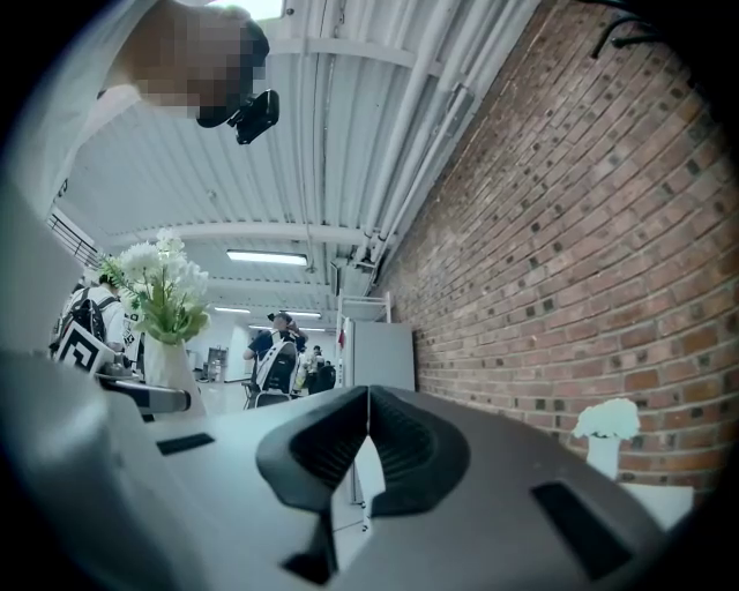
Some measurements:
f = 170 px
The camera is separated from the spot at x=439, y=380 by 105.7 centimetres.
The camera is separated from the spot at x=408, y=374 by 126.4 centimetres.
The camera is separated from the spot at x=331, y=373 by 181.7 centimetres.
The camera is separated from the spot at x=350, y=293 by 340.8 centimetres.
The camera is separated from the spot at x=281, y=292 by 366.6 centimetres.
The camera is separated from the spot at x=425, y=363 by 126.1 centimetres.
